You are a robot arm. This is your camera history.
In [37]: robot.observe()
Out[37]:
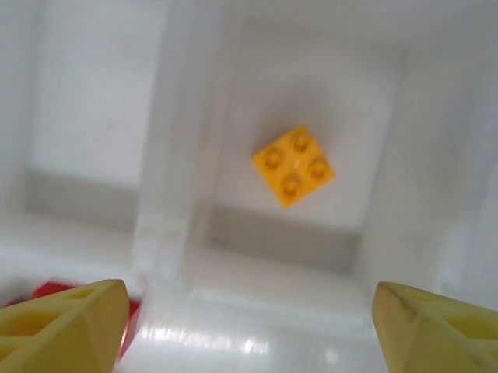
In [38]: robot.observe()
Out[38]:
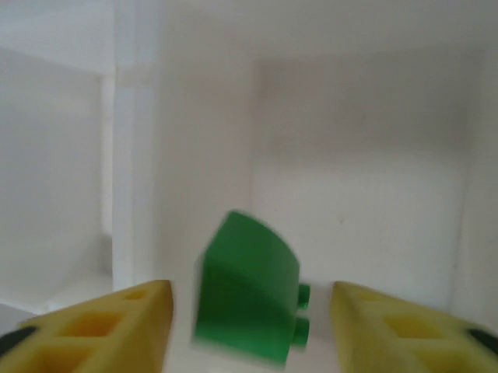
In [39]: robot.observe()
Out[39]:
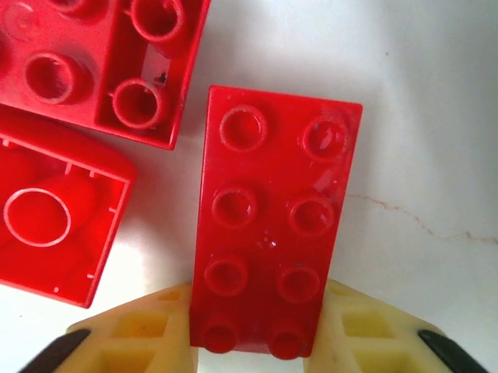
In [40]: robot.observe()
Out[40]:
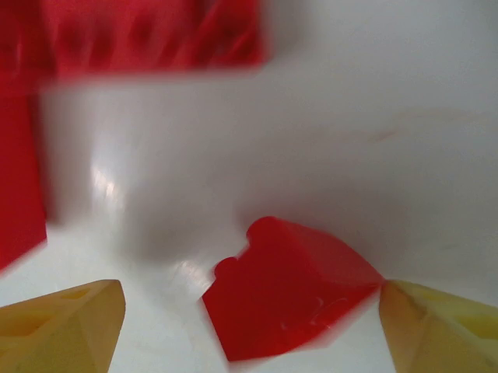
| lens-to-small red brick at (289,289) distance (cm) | 7.3 |
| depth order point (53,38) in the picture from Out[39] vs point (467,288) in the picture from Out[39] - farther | point (467,288) in the picture from Out[39] |
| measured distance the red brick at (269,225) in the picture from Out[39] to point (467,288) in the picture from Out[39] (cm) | 8.2 |
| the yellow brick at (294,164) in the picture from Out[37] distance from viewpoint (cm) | 15.6 |
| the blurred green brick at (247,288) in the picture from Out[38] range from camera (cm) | 8.0 |
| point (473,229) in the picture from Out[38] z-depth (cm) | 12.6 |
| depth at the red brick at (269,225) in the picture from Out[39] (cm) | 7.1 |
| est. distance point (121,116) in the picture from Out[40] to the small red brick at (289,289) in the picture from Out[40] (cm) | 6.9 |
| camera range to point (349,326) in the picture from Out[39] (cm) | 7.1 |
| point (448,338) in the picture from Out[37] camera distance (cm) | 6.1 |
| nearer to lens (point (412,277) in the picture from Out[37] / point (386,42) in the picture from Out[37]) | point (412,277) in the picture from Out[37] |
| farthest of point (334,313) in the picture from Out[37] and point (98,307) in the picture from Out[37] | point (334,313) in the picture from Out[37] |
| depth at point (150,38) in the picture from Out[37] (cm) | 18.1 |
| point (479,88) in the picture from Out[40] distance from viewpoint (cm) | 8.3 |
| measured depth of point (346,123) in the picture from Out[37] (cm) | 18.5 |
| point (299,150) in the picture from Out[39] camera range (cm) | 6.6 |
